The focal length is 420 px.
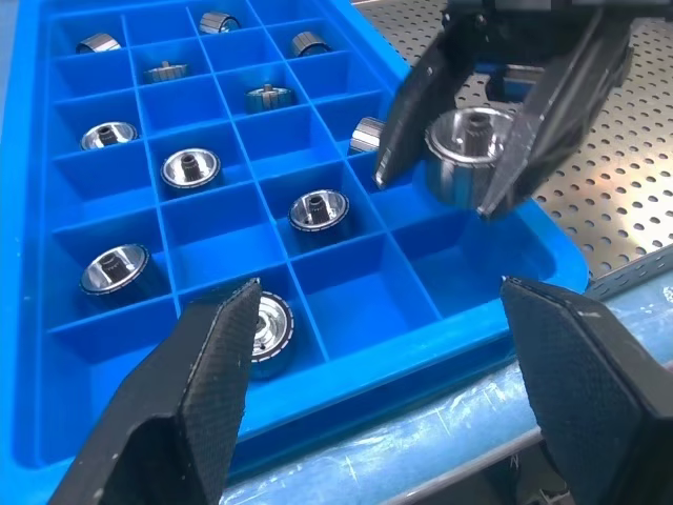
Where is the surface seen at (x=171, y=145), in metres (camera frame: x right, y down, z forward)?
(-0.100, -0.068, 0.251)

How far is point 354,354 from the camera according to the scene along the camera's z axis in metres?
0.154

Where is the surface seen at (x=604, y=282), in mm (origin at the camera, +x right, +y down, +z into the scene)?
(148, 14, 223)

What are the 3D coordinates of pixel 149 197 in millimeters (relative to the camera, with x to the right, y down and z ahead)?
(-118, -38, 260)

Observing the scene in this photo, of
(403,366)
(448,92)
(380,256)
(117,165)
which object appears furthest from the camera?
(117,165)

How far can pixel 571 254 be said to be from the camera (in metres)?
0.178

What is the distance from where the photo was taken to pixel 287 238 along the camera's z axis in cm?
24.0

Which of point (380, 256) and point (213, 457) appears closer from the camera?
point (213, 457)

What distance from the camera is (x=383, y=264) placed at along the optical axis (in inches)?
8.62

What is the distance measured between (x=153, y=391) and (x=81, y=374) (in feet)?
0.468

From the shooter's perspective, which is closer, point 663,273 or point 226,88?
point 663,273

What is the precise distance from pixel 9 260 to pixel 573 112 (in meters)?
0.213

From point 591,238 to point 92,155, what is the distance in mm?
310

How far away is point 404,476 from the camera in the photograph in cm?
17.4

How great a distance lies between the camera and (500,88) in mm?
169

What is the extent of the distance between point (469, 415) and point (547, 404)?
0.383ft

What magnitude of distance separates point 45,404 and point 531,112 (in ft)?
0.625

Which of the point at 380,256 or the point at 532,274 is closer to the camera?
the point at 532,274

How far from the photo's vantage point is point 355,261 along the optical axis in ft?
0.706

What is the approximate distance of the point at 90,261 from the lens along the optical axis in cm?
21.5

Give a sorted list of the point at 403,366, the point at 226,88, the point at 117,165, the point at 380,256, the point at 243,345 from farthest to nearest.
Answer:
the point at 226,88, the point at 117,165, the point at 380,256, the point at 403,366, the point at 243,345

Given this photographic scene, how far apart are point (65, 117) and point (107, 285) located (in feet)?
0.452

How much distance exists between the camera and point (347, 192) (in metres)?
0.242
